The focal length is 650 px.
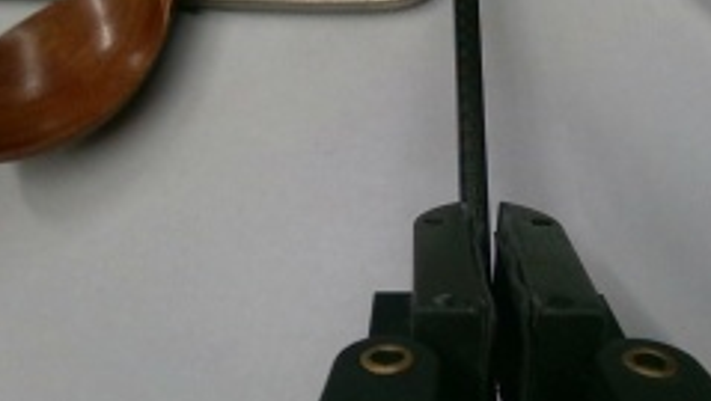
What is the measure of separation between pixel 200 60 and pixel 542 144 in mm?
93

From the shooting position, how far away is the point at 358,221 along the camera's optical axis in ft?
0.481

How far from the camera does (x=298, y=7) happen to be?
0.177 metres

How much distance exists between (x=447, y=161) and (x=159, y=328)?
7.4 cm

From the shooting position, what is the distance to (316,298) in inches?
5.53

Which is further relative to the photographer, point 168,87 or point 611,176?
point 168,87

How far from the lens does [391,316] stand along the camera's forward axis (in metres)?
0.084

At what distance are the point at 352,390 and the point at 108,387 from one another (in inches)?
3.72

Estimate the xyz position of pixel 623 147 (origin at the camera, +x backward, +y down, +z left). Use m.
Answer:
(-0.144, -0.012, -0.062)

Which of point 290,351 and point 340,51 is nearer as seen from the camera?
point 290,351

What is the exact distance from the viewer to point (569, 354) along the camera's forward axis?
71mm

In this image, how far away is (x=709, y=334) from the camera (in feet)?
0.401

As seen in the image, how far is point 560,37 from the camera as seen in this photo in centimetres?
16.0

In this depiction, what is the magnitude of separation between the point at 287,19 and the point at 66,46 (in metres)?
0.055

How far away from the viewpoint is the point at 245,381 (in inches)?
5.33

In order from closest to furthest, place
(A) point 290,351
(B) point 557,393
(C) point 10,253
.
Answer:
1. (B) point 557,393
2. (A) point 290,351
3. (C) point 10,253

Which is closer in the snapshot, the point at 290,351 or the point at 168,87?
the point at 290,351

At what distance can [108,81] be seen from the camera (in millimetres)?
162

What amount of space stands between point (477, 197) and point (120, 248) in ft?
0.291

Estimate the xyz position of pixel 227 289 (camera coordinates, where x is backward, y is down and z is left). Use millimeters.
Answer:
(-145, 20, 28)

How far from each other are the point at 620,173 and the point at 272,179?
0.080 m

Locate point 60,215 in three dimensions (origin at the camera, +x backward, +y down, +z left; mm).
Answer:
(-163, 4, 70)

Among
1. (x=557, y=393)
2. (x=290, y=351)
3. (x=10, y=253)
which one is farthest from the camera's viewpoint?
(x=10, y=253)
